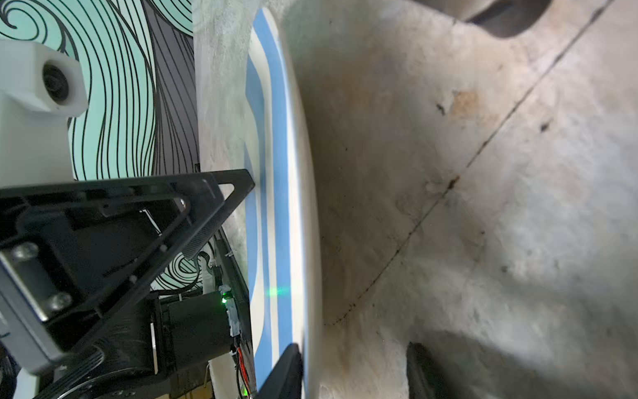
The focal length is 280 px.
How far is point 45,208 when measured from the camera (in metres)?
0.117

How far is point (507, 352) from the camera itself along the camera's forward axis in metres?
0.064

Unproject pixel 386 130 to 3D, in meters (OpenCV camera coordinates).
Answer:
(0.024, -0.022, 0.094)

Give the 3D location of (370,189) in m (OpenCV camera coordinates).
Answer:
(0.020, -0.003, 0.105)

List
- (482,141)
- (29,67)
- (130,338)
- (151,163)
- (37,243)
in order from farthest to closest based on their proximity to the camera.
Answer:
(151,163) → (130,338) → (29,67) → (37,243) → (482,141)

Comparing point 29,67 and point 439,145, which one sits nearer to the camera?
point 439,145

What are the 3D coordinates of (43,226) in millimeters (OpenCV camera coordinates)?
(-103, 9, 120)

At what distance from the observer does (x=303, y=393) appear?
8.6cm

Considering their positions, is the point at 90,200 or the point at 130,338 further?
the point at 130,338

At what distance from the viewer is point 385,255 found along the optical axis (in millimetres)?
101

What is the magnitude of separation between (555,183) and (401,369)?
8.1cm

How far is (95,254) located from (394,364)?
0.129 m

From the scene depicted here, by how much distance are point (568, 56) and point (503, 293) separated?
0.050m

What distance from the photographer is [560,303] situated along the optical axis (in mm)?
53

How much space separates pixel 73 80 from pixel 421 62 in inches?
8.08

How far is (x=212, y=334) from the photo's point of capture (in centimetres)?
28.9

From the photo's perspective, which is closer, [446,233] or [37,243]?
[446,233]

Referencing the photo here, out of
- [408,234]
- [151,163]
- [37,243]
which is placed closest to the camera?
[408,234]

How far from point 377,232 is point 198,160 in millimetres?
508

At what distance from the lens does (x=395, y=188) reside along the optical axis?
0.093 meters

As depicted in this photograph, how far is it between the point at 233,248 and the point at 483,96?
32.0cm

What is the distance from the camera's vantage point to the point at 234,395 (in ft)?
1.510

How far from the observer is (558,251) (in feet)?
0.172
